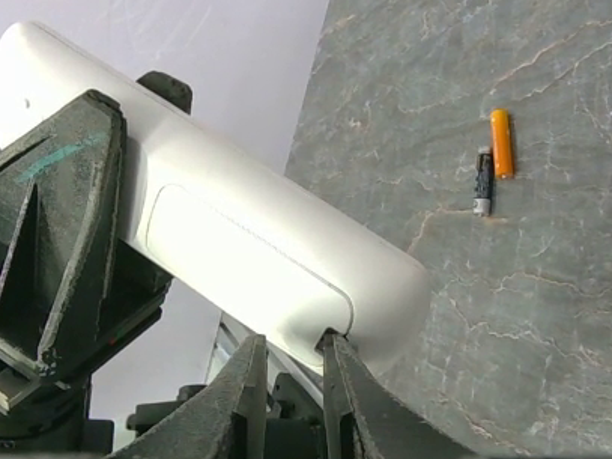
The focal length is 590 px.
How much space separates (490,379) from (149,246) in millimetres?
241

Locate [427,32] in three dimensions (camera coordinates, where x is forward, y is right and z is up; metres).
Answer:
(0.463, 0.093, 0.150)

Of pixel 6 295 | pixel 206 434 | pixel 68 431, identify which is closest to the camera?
pixel 206 434

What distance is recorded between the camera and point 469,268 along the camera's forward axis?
0.367 metres

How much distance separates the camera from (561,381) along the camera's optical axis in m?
0.291

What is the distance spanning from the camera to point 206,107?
67.5 cm

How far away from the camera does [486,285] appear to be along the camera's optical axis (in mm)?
351

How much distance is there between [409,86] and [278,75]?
261 mm

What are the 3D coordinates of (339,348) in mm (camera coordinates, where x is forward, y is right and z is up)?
(131, 7, -27)

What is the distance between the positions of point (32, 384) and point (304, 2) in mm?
602

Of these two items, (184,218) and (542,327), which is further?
(542,327)

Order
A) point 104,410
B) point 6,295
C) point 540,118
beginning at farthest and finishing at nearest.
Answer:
point 104,410
point 540,118
point 6,295

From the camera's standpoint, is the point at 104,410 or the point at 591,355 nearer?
the point at 591,355

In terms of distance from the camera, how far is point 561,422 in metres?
0.285

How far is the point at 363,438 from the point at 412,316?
0.224ft

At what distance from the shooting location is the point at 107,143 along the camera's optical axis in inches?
5.69

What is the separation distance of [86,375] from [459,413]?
0.237 metres

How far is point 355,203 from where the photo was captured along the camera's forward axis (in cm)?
50.8

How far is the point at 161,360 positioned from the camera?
0.735 metres

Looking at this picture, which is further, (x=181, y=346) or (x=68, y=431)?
(x=181, y=346)

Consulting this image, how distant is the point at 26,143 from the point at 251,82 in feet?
1.816

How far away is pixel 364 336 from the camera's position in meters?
0.144

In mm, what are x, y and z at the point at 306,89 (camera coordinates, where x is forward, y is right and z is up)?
(710, 0, 164)
